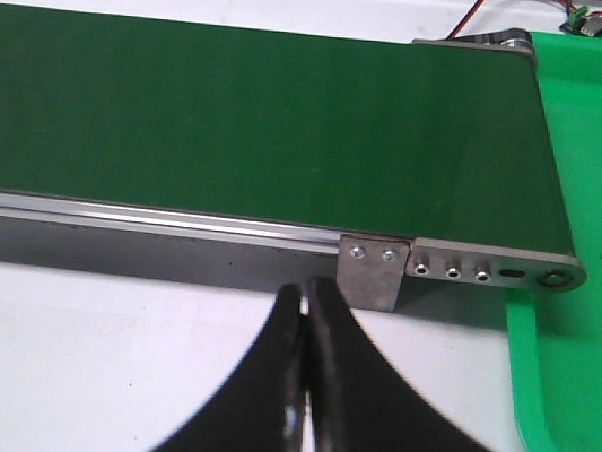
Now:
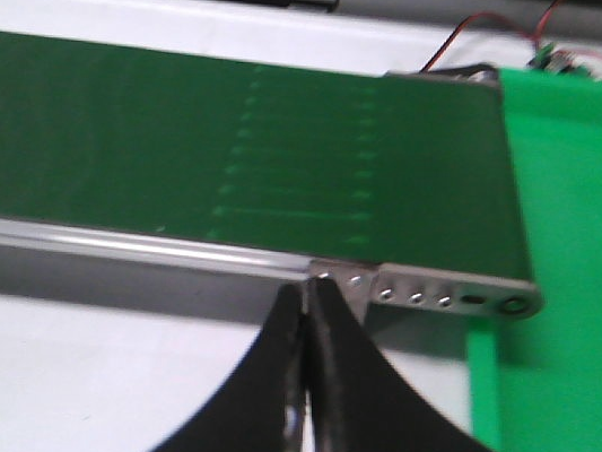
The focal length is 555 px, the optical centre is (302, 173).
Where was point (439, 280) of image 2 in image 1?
[476, 255]
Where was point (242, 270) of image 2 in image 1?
[272, 245]
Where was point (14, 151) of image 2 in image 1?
[38, 127]
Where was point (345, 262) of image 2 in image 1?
[377, 237]
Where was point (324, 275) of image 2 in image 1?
[355, 250]
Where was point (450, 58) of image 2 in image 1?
[478, 22]
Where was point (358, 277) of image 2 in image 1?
[391, 251]
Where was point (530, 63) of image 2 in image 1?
[563, 27]
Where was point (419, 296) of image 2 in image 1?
[455, 270]
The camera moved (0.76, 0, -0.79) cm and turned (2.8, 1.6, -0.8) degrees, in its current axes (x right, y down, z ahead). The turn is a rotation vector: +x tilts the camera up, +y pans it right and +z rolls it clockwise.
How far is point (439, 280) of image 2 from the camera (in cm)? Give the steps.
Same point in image 1: (476, 255)
Lens distortion: small
Without the rotation = (476, 255) rotated by (-2.8, -1.6, 0.8) degrees = (459, 284)
Disparity in x = 459 - 439 = 20 px
Pixels from centre = 459 - 302 = 157 px
Depth = (focal length × move right - pixels from centre × move ahead) / disparity = (555 × 0.76 - 157 × (-0.79)) / 20 = (421.8 - (-124.03)) / 20 = 545.83 / 20 = 27.3 cm
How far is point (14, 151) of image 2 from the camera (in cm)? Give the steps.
Same point in image 1: (38, 127)
Lens distortion: small
Without the rotation = (38, 127) rotated by (-2.8, -1.6, 0.8) degrees = (20, 150)
Disparity in x = 20 - 14 = 6 px, too small to triangulate
Depth by eye ≈ 30.6 cm
